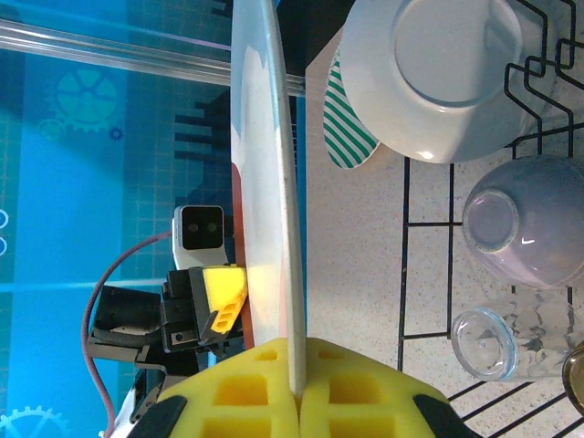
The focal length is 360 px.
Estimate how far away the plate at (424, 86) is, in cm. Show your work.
True span ≈ 13.9 cm
Edge pixels: (343, 81), (504, 81)
Span in pixels = 504 - 343 = 161 px
Distance from the camera = focal length · true span / span in pixels = 360 · 13.9 / 161 = 31.1 cm
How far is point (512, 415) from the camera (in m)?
0.357
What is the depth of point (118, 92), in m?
0.791
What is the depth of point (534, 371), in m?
0.265
